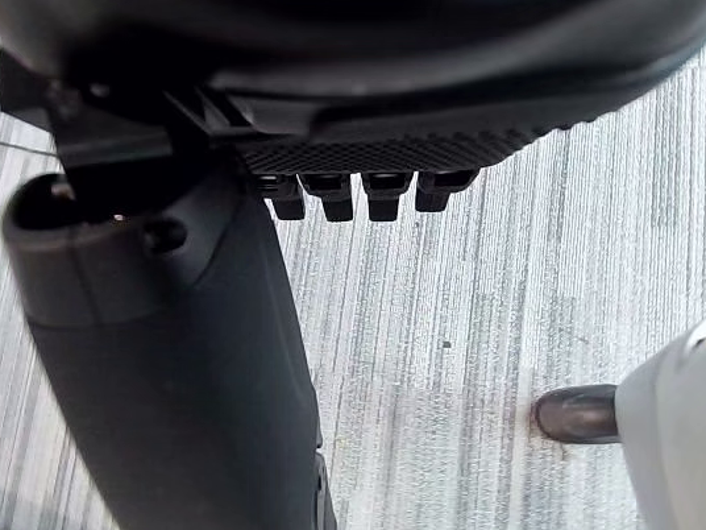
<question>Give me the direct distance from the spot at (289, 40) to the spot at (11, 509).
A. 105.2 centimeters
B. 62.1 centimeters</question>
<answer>A.</answer>
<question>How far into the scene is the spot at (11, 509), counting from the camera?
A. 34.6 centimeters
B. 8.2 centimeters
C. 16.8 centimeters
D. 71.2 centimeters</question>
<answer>D.</answer>
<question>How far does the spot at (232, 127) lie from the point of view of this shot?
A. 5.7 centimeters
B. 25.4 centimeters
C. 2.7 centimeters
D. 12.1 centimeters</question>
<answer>A.</answer>
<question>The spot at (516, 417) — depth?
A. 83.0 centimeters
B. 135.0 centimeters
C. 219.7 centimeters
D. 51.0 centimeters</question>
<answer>D.</answer>
